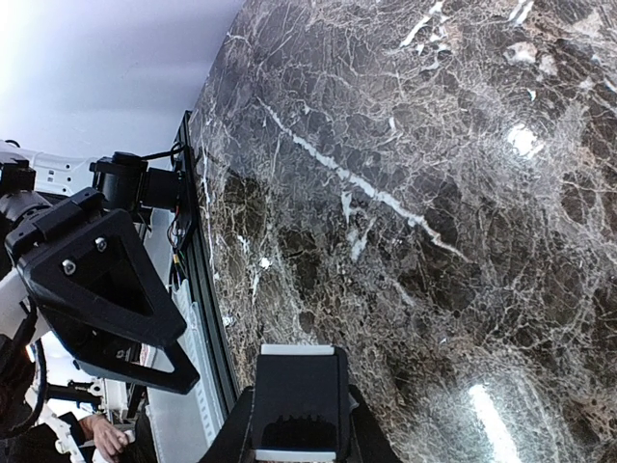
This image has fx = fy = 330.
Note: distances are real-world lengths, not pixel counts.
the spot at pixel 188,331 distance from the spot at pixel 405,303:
34.9 centimetres
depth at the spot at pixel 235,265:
31.9 centimetres
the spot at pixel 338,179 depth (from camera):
20.8 centimetres
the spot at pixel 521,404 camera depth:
9.8 centimetres
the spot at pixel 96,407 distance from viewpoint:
80.5 centimetres
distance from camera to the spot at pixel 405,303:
15.5 centimetres
